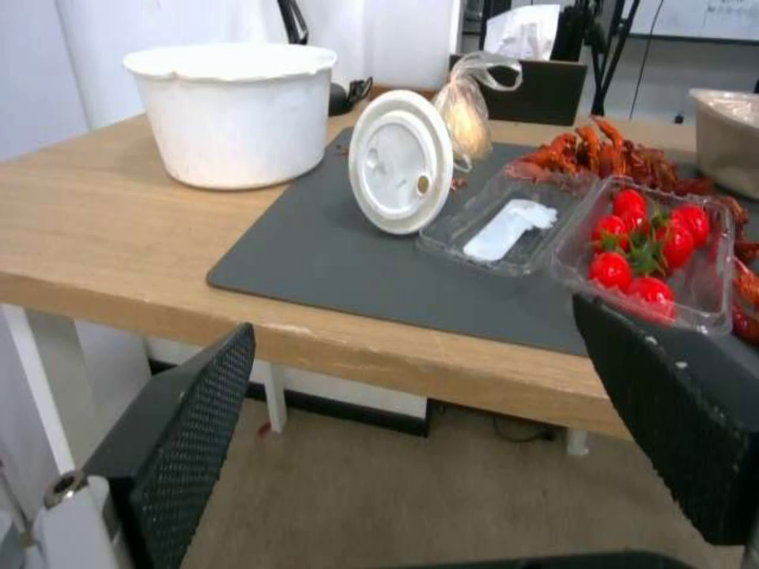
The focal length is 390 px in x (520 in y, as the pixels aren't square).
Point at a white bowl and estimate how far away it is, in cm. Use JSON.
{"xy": [236, 109], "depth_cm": 36.7}
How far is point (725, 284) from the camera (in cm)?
23.6
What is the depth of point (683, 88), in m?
2.437
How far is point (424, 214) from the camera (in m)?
0.326
